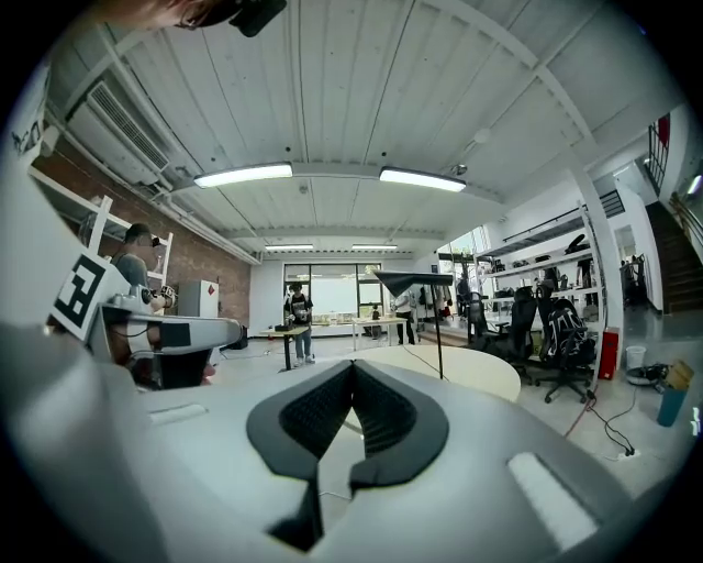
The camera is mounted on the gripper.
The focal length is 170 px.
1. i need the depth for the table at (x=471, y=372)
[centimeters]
Maybe 57.7 cm.
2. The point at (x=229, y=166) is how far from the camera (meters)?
That's 1.396 m.
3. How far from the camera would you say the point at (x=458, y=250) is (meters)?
Somewhere near 4.669 m.
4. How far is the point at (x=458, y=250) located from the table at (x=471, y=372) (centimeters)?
Roughly 512.3 cm.
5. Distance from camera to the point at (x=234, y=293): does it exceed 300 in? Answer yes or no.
no
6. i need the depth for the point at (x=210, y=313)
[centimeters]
The camera is 202.9 cm from the point at (x=210, y=313).
